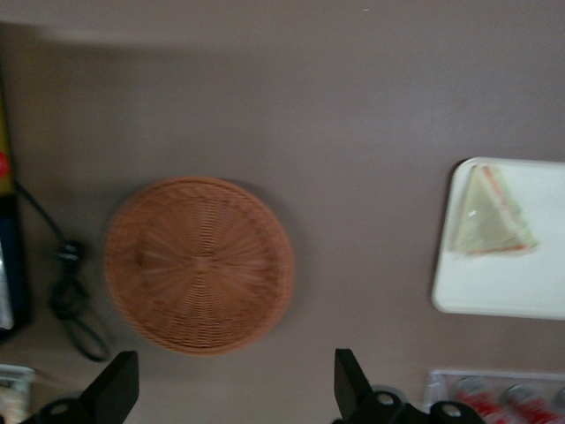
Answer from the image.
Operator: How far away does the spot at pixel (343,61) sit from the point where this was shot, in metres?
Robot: 0.528 metres
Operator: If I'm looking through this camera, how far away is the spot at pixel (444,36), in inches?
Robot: 20.5 inches
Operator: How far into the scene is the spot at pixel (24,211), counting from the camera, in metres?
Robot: 0.561 metres
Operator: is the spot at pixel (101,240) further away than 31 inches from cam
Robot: no
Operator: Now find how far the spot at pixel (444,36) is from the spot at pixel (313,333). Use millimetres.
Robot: 526 millimetres
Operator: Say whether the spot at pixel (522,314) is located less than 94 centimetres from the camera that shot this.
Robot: yes
